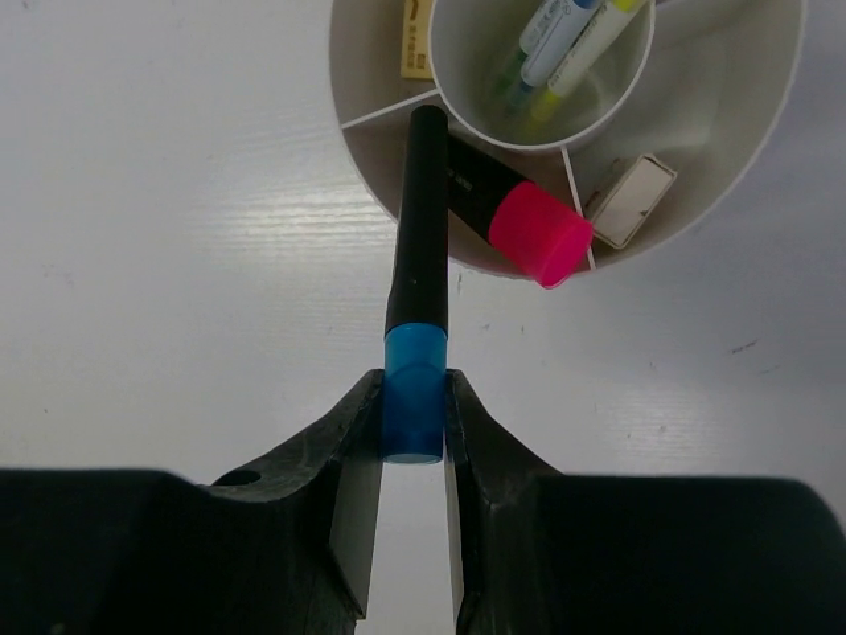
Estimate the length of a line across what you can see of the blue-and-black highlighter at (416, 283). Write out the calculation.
True size ≈ 1.5 cm
Edge pixels: (392, 283), (448, 285)
Apparent size = √((448 − 392)² + (285 − 283)²) = 56 px
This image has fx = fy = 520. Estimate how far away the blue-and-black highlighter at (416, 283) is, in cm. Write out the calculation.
Depth = focal length × true size / apparent size = 520 × 1.5 / 56 = 13.9 cm
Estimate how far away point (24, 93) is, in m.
0.326
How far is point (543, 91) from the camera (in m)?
0.176
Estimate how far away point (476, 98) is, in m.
0.186
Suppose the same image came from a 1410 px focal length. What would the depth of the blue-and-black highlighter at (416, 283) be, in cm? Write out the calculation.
Depth = focal length × true size / apparent size = 1410 × 1.5 / 56 = 37.8 cm
